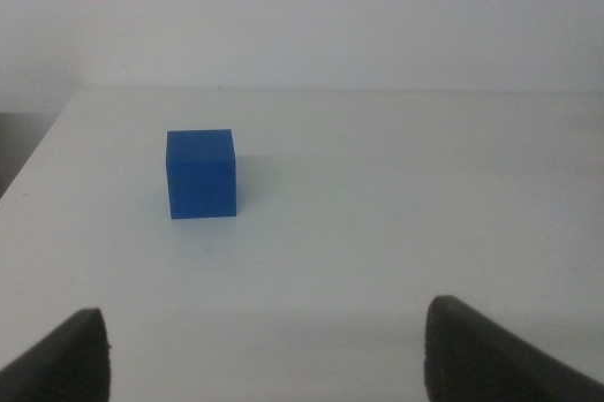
The left/right displacement of the blue cube relative to the tool tip is 4cm left.
